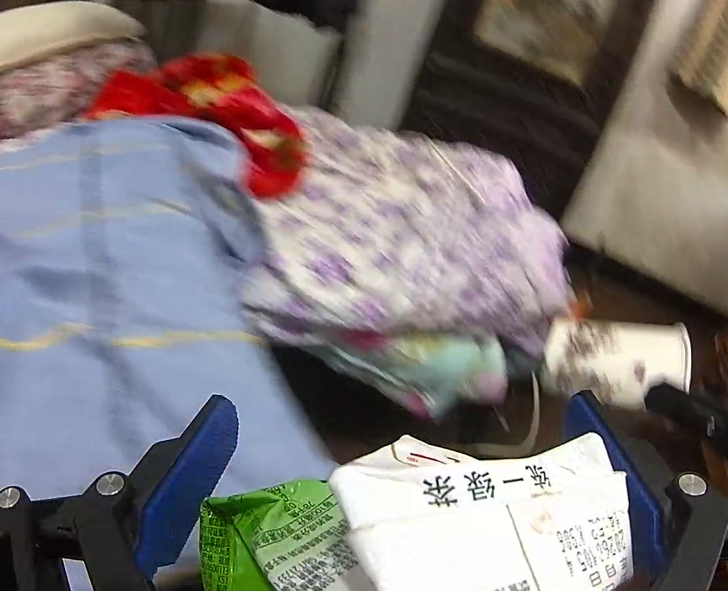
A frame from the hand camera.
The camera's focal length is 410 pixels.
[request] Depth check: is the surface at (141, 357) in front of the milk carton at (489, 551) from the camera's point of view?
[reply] No
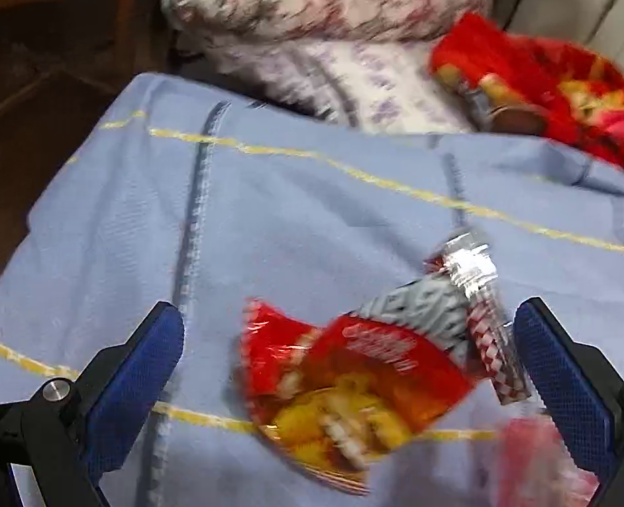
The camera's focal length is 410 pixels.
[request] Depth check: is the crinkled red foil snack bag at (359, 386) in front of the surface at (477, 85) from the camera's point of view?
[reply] Yes
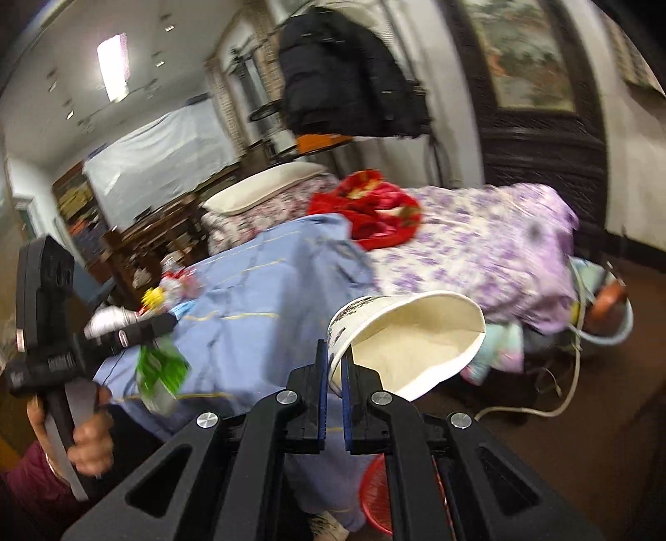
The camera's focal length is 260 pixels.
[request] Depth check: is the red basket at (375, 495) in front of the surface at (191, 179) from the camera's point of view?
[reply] Yes
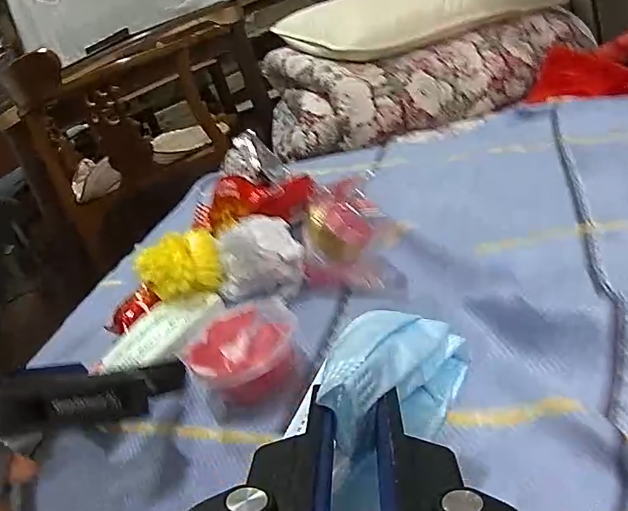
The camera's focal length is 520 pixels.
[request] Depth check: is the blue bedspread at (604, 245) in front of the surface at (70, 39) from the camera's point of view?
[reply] Yes
